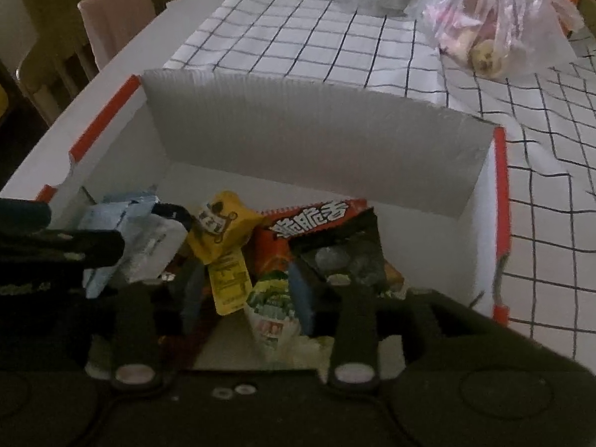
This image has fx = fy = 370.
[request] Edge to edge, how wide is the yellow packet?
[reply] 1.1 in
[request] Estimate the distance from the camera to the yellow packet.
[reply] 9.7 in
